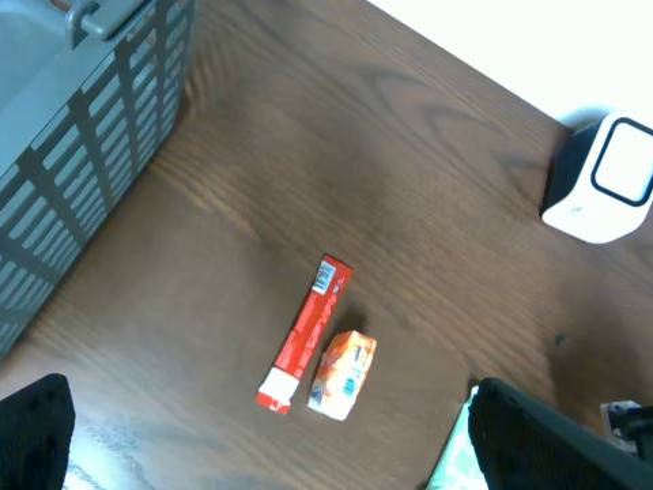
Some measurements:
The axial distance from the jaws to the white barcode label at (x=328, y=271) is 31.8 cm.
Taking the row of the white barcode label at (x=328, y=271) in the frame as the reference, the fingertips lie below it.
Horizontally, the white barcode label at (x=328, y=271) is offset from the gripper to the right.
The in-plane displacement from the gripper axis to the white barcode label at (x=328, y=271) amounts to 5.3 cm right and 14.8 cm down.
